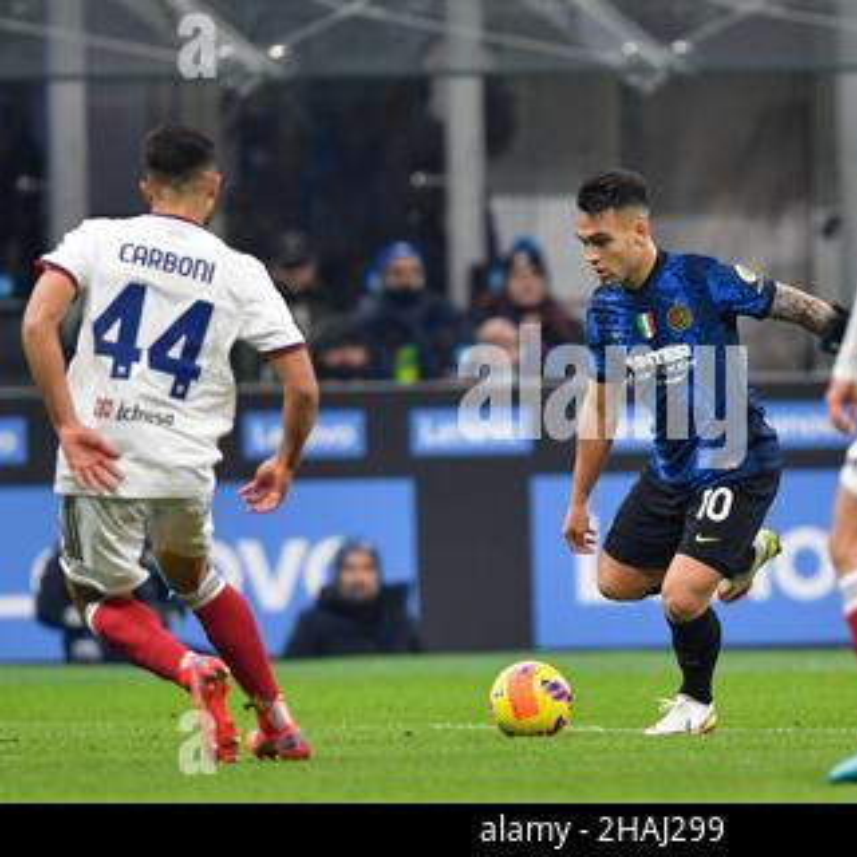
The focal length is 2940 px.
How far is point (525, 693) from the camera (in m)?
11.289
